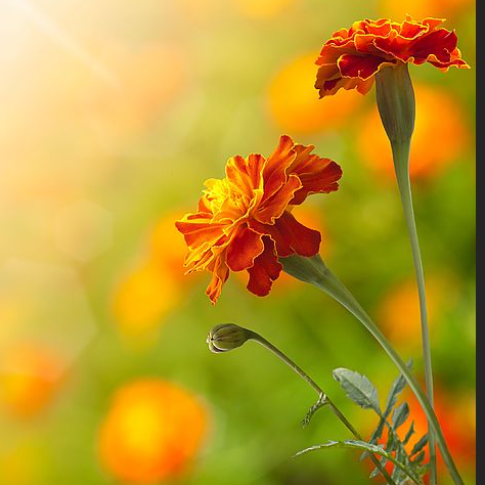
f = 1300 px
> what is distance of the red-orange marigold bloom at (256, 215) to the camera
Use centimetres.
35.7
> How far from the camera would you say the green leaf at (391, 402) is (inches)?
14.5
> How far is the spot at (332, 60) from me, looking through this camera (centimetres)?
38.1
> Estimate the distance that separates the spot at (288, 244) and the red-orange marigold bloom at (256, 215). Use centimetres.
1.2
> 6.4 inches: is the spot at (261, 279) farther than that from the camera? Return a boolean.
true
